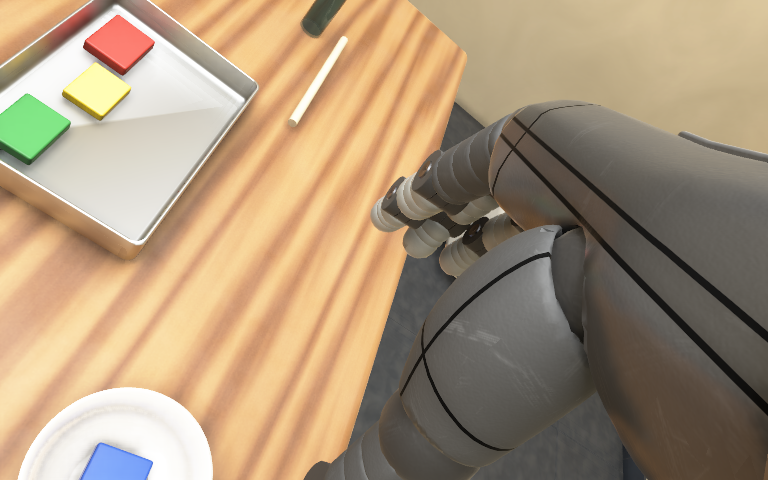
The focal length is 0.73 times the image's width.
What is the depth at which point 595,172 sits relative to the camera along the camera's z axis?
8.0 centimetres

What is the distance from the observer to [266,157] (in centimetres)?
55.0

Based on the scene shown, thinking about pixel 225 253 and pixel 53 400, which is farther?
pixel 225 253

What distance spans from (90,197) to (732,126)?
2.389 m

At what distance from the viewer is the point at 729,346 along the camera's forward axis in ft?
0.172

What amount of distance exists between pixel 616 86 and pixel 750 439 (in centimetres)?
238.5

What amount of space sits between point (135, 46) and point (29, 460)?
34.9 centimetres

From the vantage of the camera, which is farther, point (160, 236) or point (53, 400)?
point (160, 236)

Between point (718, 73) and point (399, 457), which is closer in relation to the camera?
point (399, 457)

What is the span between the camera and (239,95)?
55.8cm

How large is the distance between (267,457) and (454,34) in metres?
2.056

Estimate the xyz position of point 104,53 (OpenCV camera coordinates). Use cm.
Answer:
(-23.5, -15.7, 47.5)

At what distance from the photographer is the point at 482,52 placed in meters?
2.226

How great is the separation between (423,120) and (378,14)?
17.6cm

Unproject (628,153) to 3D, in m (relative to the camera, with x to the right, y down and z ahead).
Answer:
(0.034, -0.012, 0.079)

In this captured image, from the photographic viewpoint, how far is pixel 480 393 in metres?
0.080

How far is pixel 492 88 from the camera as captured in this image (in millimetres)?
2327

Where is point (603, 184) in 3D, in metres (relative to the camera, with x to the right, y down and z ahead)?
(0.030, -0.008, 0.077)

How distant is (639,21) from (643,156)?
7.340 feet

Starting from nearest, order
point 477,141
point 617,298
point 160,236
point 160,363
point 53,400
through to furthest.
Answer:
1. point 617,298
2. point 477,141
3. point 53,400
4. point 160,363
5. point 160,236

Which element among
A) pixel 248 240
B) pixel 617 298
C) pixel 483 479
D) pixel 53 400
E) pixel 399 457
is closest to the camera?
pixel 617 298

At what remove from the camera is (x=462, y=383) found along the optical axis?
81 mm

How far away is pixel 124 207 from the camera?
1.436ft
